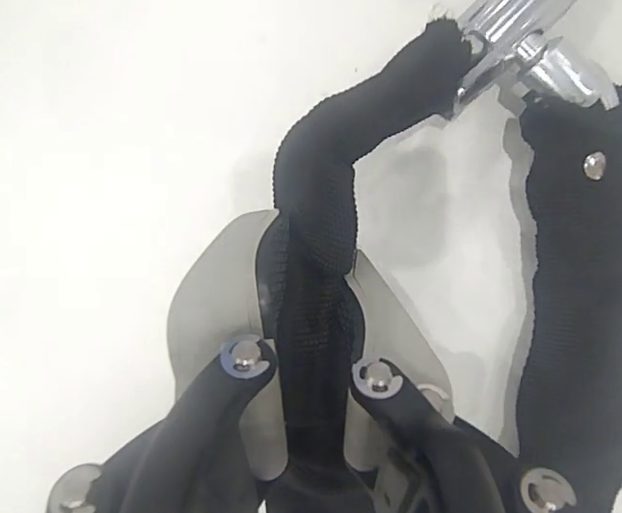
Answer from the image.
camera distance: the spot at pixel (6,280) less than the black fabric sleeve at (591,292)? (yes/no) no
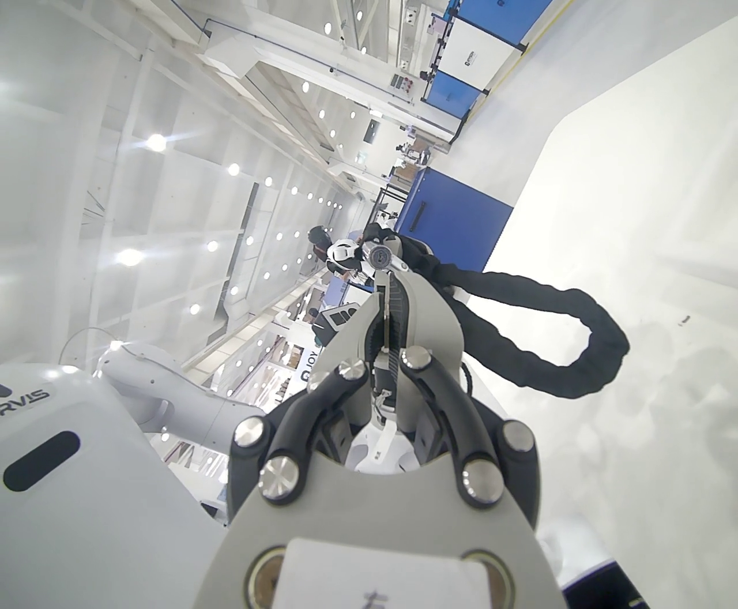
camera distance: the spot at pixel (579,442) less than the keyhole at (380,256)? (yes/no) no
